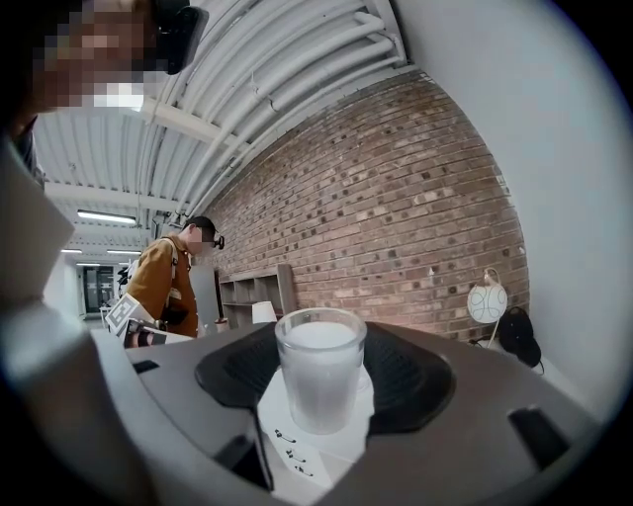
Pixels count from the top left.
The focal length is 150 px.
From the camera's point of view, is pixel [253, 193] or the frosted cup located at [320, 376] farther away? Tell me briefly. That would be pixel [253, 193].
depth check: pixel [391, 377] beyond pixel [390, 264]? no
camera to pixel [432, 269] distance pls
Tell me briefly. 61.5 centimeters or so.
